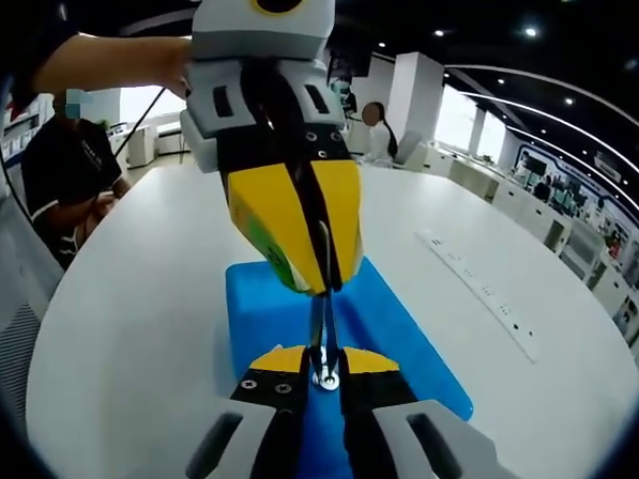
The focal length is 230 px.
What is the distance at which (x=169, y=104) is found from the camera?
2.88 meters

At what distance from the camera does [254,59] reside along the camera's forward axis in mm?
93

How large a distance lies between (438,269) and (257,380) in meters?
0.29

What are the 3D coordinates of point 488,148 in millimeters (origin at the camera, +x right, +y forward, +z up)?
(4408, 4357, 2458)

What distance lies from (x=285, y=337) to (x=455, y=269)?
26.6cm

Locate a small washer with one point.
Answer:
(325, 383)

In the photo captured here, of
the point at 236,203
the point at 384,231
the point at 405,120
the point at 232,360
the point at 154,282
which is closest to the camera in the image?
the point at 236,203

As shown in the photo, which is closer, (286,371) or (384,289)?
(286,371)

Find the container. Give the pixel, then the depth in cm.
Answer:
(409,350), 14.1 cm

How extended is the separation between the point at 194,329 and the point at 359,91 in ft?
15.21

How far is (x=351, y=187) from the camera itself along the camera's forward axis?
8.6cm

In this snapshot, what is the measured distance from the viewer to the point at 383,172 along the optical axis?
2.389ft

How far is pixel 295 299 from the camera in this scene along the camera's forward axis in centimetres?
20.2

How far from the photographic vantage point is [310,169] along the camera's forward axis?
3.26 inches

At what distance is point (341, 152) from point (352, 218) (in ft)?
0.10

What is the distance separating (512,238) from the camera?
0.46m

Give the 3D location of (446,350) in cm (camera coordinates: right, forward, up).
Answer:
(12.5, 17.7, -10.8)

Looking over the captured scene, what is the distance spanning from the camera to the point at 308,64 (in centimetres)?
10.7
